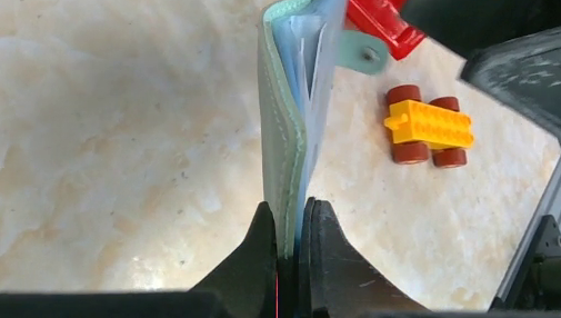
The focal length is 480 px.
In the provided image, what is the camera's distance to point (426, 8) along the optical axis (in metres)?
0.215

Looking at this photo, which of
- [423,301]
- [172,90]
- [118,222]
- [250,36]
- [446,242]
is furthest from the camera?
[446,242]

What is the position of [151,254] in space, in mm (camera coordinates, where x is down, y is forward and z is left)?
(47, 240, 63)

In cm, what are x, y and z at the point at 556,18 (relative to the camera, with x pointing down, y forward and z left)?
(-7.1, 23.4, -13.9)

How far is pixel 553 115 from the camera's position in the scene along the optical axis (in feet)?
0.611

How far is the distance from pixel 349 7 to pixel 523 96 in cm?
19.3

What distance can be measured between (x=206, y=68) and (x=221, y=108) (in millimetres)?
25

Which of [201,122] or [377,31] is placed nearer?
[201,122]

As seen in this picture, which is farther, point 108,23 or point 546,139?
point 546,139

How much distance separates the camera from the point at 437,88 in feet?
1.522

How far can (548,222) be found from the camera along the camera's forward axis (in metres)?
0.569

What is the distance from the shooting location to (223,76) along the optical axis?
290mm

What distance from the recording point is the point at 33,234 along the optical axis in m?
0.207

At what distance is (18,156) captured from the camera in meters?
0.208

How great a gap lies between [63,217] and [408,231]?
0.266 metres

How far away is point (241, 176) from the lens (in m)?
0.285

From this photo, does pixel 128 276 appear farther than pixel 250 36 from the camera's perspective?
No

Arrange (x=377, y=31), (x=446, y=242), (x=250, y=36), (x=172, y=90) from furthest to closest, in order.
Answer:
(x=446, y=242), (x=377, y=31), (x=250, y=36), (x=172, y=90)

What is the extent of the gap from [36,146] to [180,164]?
71 mm

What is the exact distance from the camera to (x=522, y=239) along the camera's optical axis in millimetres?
536

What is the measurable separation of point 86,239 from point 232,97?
0.118 metres

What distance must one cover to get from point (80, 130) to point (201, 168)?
67mm

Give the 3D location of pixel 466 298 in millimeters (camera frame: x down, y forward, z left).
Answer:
(126, 428, -168)
